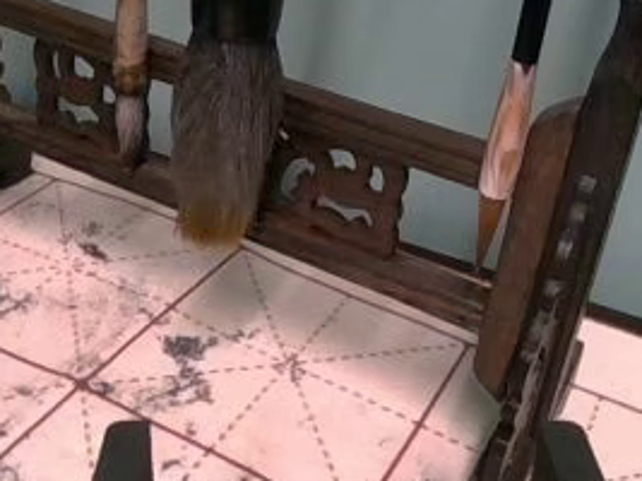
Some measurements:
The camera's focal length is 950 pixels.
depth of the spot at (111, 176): 326 mm
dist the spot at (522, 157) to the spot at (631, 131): 28 mm
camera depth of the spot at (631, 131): 232 mm
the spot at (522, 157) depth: 244 mm
